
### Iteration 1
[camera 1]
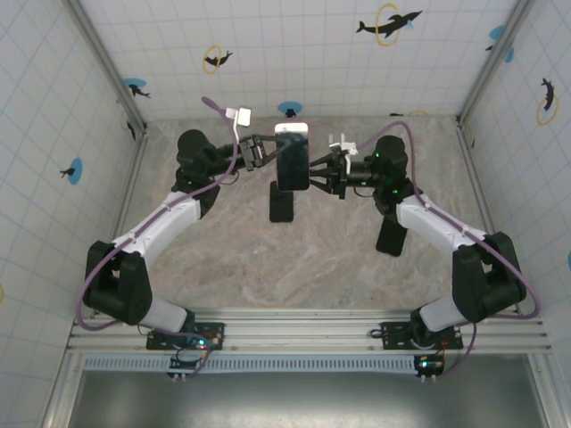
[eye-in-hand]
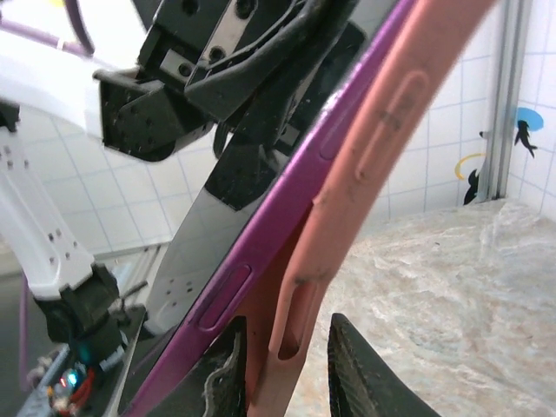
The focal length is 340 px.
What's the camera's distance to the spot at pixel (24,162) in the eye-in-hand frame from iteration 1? 37.7 cm
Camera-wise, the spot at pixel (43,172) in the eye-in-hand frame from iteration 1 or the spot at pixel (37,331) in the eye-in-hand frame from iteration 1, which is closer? the spot at pixel (37,331) in the eye-in-hand frame from iteration 1

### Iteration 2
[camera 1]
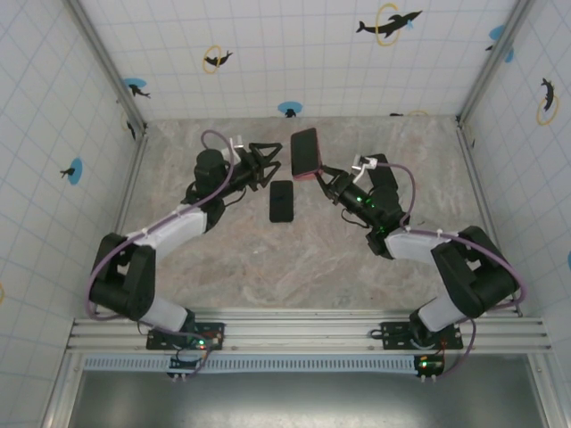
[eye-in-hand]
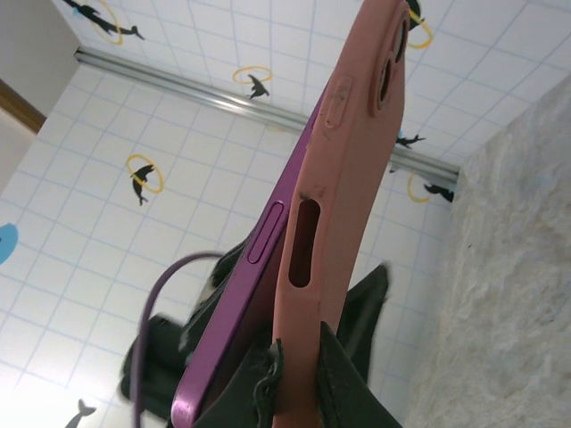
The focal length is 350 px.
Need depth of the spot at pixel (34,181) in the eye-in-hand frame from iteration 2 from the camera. 77.5 cm
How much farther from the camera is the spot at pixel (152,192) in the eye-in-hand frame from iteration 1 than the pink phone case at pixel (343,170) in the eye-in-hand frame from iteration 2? 64.3 cm
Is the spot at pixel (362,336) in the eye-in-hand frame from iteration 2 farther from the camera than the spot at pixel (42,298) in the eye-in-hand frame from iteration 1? nope
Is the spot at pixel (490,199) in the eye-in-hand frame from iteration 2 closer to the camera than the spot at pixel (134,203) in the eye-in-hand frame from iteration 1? yep
